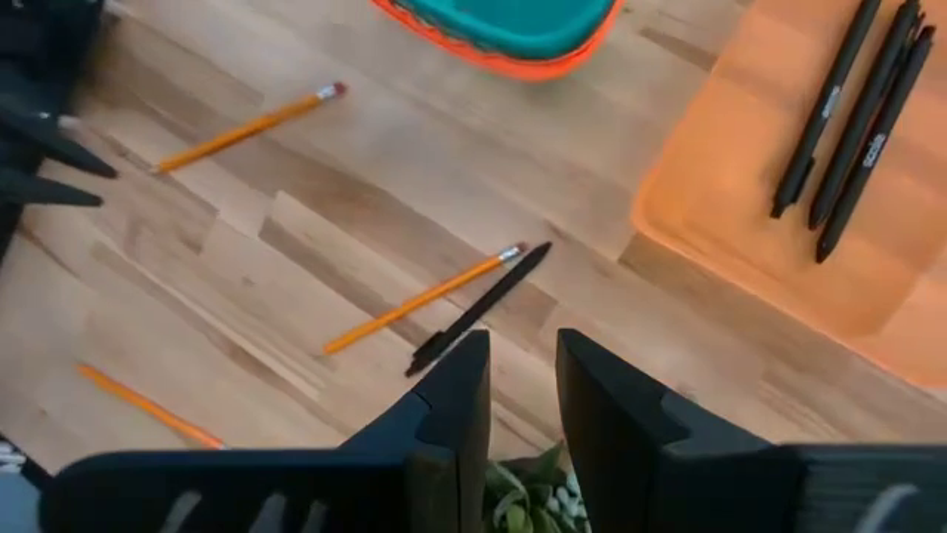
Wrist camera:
Does a rightward nudge carry the orange tray near <770, 222> away from the centre or toward the centre of the image?
Answer: Away from the centre.
If the camera swivels sideways, in which direction, right or left, does the orange tray near <770, 222> get centred before it is lost?
Answer: Right.
